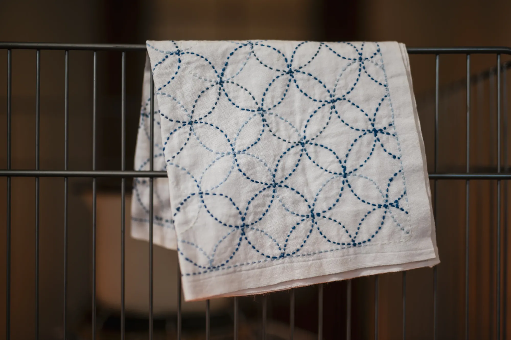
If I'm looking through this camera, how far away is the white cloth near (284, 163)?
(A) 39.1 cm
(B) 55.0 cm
A
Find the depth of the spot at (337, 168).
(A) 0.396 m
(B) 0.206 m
A
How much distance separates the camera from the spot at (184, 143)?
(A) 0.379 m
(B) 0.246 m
A
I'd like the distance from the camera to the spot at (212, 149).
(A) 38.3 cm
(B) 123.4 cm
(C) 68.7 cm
A
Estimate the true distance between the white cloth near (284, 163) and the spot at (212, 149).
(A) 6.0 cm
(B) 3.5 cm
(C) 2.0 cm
A
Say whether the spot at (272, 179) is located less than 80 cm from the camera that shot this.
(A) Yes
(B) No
A
